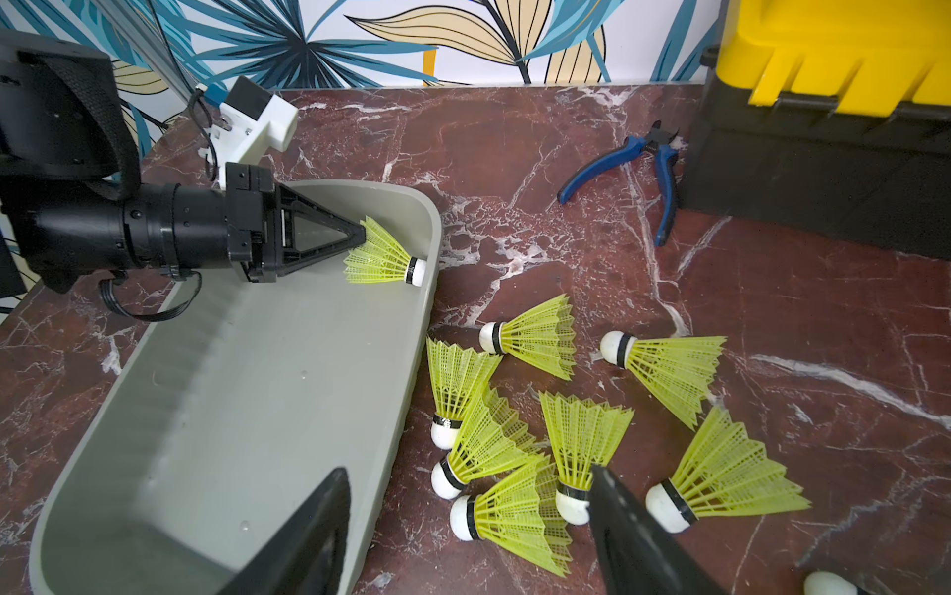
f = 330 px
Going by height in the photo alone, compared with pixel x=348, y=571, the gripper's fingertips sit higher.
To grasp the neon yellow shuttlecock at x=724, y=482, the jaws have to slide right.
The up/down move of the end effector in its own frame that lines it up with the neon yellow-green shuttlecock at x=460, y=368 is 7.2cm down.
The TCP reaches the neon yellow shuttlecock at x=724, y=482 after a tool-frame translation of 15.3cm right, 9.6cm down and 7.1cm forward.
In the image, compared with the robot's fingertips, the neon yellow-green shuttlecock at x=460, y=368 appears higher.
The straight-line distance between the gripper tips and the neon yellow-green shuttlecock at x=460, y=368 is 15.7cm.
